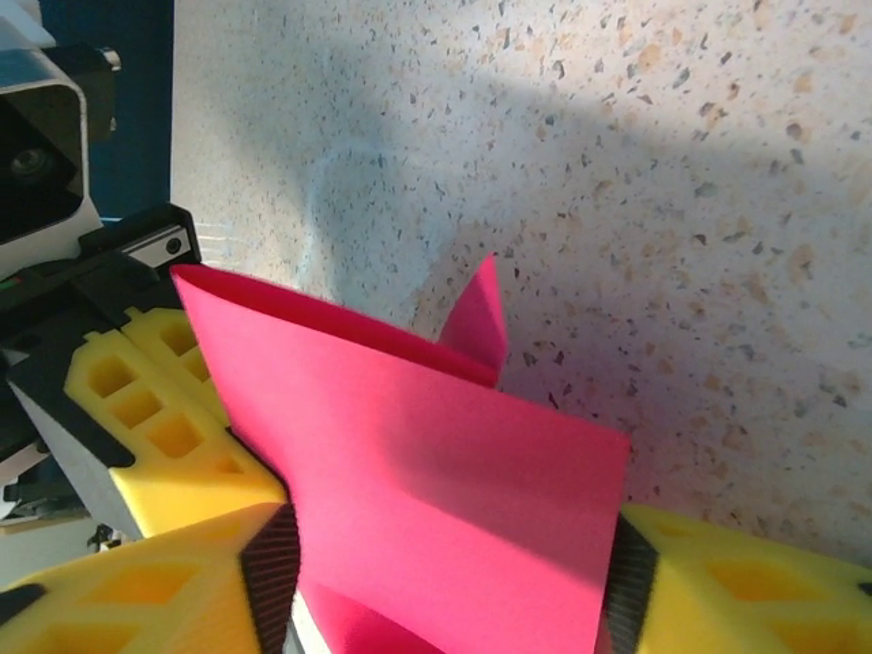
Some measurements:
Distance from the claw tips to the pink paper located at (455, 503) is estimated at 0.2 inches.
